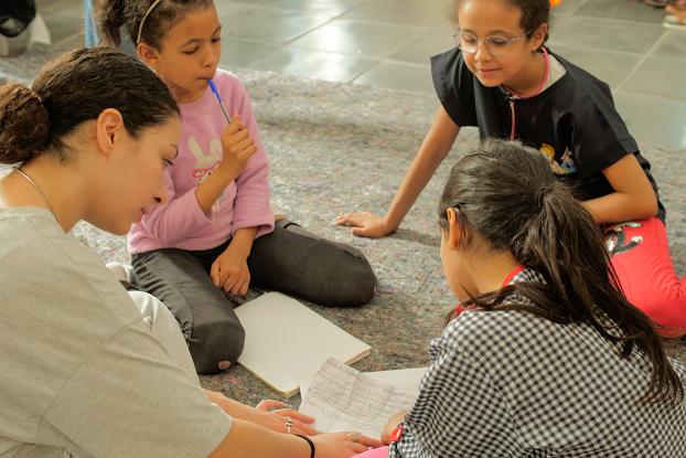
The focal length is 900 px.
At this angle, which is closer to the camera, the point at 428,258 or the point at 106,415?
the point at 106,415

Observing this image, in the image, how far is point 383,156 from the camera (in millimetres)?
2322

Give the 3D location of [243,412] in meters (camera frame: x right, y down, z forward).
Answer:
(-0.14, 0.25, 1.24)

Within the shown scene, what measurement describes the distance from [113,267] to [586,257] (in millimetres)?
988

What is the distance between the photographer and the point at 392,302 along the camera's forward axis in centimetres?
174

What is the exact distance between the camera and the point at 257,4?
3713 millimetres

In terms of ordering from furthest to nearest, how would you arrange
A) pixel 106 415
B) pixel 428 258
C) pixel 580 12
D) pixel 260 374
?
pixel 580 12 > pixel 428 258 > pixel 260 374 > pixel 106 415

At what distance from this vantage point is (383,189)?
7.07 feet

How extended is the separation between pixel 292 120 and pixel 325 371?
1197 millimetres

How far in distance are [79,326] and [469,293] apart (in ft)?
1.51

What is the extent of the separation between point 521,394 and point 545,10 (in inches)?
34.9

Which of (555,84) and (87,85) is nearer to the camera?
(87,85)

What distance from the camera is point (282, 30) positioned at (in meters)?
3.39

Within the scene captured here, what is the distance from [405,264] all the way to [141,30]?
709 mm

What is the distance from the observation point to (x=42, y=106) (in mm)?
979

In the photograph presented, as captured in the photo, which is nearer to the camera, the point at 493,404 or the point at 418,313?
the point at 493,404

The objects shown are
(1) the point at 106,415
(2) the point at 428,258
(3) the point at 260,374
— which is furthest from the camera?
(2) the point at 428,258

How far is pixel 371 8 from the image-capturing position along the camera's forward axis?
3662mm

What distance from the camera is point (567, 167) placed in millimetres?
1657

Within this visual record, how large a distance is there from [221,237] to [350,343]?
1.09ft

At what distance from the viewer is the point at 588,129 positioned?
62.8 inches

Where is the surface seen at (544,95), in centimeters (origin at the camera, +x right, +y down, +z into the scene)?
(37, -24, 164)

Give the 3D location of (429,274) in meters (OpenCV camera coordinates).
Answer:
(0.18, 0.09, 1.83)
